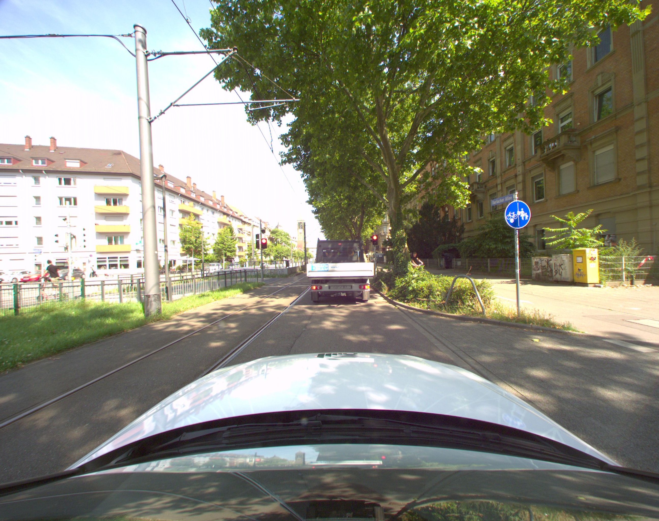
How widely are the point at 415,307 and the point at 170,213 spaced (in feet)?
179

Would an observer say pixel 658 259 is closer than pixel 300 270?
Yes

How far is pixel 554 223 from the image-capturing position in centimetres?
1723

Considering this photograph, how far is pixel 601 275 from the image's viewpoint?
8.81 metres

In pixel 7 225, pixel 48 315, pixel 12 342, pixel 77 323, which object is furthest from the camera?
pixel 7 225

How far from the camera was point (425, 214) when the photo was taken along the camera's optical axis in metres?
28.0

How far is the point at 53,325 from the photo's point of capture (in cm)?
574

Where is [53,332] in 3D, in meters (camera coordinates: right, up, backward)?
(-6.10, -1.56, -5.35)

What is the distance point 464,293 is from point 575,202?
1577cm

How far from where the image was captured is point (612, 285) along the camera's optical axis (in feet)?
28.3

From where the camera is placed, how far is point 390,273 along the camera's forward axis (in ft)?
39.7

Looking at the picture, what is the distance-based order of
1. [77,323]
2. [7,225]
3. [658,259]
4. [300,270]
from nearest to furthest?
[77,323]
[658,259]
[300,270]
[7,225]

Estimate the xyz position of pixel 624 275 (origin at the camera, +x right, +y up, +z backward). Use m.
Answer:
(10.48, -0.59, -8.90)

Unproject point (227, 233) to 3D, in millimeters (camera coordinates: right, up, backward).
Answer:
(-21194, 5065, -49149)

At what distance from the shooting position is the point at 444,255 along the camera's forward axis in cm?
2409

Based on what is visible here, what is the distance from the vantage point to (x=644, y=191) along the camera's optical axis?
470 inches

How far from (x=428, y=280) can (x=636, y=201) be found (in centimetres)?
1359

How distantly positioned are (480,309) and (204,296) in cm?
950

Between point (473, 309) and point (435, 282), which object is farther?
point (435, 282)

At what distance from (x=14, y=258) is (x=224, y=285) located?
4505cm

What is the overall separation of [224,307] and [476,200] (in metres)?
27.5

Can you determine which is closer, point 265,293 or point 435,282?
point 435,282

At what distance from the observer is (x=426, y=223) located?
2610 cm
